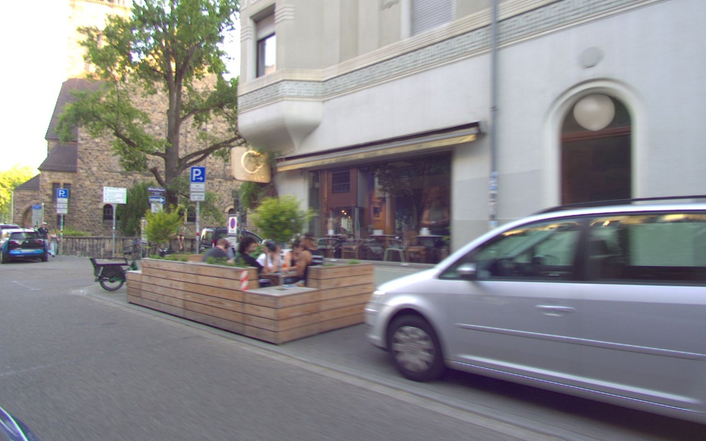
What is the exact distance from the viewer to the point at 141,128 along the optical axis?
24.9 metres

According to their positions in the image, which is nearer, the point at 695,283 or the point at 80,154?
the point at 695,283

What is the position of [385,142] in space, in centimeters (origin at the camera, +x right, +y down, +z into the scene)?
(72, -168, 944)

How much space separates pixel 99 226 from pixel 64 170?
253 inches

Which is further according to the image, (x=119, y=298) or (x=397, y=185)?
(x=397, y=185)

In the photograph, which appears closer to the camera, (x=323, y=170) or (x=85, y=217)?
(x=323, y=170)

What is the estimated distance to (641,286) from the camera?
2813 mm

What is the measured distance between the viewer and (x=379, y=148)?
9203 mm

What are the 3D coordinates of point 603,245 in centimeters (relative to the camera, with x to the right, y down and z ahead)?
(181, 17, 304)

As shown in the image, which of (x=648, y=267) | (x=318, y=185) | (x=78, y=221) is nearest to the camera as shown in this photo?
(x=648, y=267)

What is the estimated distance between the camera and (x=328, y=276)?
5969mm

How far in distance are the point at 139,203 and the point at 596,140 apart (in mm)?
36864

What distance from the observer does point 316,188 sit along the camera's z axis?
1147 cm

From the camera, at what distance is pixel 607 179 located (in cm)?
1062

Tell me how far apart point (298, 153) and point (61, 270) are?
40.2ft

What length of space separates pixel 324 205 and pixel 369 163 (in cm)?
198

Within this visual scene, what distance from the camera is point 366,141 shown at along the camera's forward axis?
9.80m

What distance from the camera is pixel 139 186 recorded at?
37512 millimetres

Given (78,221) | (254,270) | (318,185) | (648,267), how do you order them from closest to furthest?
(648,267)
(254,270)
(318,185)
(78,221)

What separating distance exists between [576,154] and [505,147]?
46.0 inches

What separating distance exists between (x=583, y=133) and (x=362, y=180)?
386 inches

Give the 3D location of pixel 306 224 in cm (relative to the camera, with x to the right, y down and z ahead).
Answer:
(-62, 6, 574)

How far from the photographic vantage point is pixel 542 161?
281 inches
